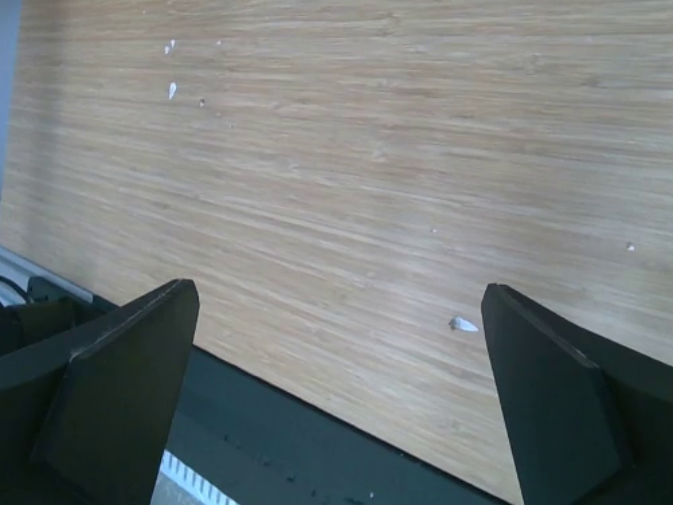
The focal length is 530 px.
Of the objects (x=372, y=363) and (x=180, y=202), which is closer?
(x=372, y=363)

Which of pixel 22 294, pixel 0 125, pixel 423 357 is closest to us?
pixel 423 357

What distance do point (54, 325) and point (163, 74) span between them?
0.28m

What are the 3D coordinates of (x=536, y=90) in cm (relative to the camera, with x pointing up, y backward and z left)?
(9.2, -29.2, -11.4)

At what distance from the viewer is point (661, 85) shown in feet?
0.84

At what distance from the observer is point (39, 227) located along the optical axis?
646mm

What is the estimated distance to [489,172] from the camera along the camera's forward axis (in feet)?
1.02

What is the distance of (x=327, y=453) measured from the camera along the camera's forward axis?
0.39m

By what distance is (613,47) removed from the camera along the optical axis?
267 millimetres

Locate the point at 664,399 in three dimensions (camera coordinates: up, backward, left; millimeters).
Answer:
(-18, -64, -40)

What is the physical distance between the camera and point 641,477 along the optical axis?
70mm

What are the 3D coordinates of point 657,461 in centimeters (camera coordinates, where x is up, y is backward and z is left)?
(-2.6, -6.6, -4.0)

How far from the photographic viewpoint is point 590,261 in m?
0.28

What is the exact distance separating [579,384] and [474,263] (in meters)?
0.24

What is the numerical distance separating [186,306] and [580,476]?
0.324ft

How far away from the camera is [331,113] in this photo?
378mm

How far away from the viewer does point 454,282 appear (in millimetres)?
326

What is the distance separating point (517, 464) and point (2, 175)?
858mm

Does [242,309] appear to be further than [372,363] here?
Yes

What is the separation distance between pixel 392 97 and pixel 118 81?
33.4 cm

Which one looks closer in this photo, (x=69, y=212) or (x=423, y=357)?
(x=423, y=357)

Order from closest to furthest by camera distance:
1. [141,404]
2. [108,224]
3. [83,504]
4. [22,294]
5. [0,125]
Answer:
[83,504] < [141,404] < [108,224] < [22,294] < [0,125]
